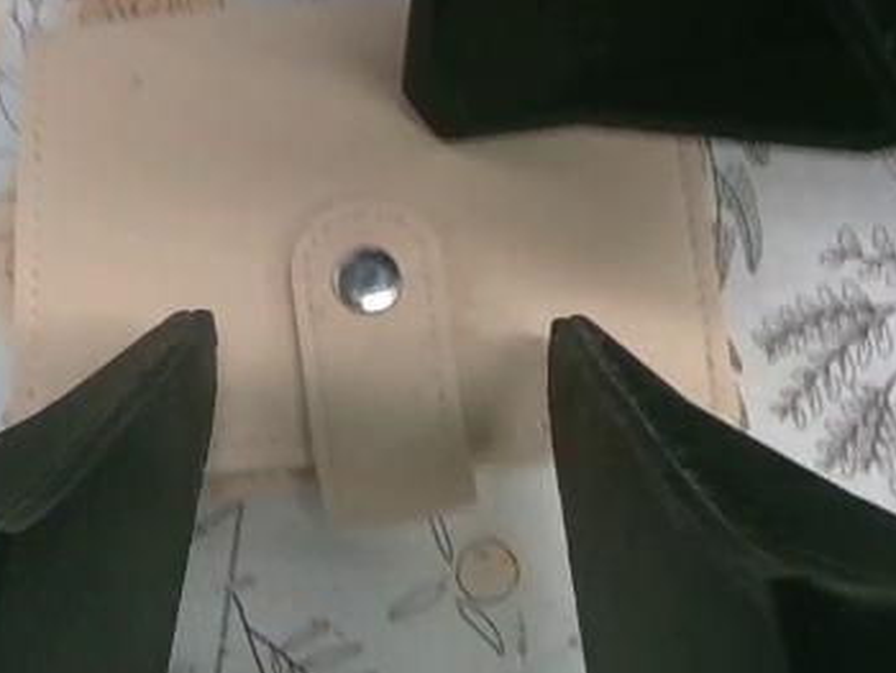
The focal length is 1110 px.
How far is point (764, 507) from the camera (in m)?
0.08
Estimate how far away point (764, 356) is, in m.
0.17
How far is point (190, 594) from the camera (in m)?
0.17
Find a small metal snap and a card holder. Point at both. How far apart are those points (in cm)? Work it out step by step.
Small metal snap: at (367, 277), depth ≈ 17.3 cm
Card holder: at (247, 193), depth ≈ 17.7 cm
Difference in the image plane ≈ 2.4 cm
Depth difference = 17.7 - 17.3 = 0.4 cm
Total distance = sqrt(difference in the image plane^2 + depth difference^2) = sqrt(2.4^2 + 0.4^2) = 2.4 cm
